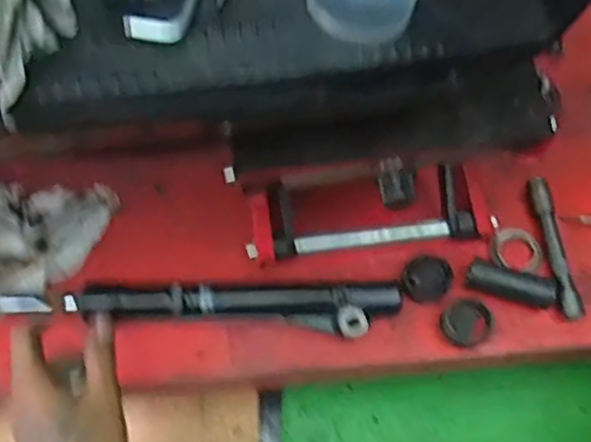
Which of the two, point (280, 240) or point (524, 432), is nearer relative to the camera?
point (280, 240)

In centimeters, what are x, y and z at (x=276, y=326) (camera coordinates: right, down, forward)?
(-1.7, 9.9, 60.1)

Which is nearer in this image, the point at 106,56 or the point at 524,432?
the point at 106,56

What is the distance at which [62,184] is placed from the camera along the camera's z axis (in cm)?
66.1

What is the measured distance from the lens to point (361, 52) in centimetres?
35.0

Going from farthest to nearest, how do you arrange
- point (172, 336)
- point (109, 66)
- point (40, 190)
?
point (40, 190) → point (172, 336) → point (109, 66)

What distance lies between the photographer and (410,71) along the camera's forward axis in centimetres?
36.2

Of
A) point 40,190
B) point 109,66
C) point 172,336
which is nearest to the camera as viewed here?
point 109,66

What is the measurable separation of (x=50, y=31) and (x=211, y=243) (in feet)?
1.095

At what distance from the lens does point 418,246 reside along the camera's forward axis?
640mm

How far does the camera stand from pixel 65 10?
325 mm

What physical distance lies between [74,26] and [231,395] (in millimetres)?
490

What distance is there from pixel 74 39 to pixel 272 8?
106 millimetres

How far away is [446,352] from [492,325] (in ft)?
0.168

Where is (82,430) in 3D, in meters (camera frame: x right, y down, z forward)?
(-0.139, 0.136, 0.411)

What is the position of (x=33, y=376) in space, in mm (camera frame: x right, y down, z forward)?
(-176, 105, 425)

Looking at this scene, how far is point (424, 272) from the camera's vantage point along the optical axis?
607 millimetres

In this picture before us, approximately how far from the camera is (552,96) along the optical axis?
72.1 centimetres

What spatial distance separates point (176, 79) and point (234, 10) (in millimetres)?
53

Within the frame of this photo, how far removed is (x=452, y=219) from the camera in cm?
63.3

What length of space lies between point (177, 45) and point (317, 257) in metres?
0.331

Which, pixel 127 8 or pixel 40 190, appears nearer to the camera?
pixel 127 8

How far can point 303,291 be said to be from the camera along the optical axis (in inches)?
23.36
